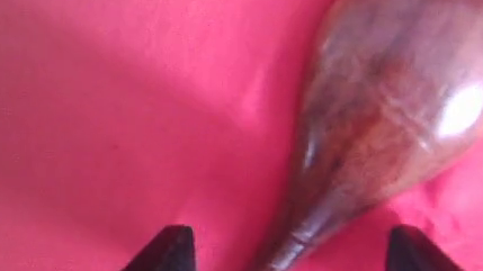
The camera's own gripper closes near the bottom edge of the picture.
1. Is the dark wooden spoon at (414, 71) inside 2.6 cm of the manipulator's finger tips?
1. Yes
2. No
2
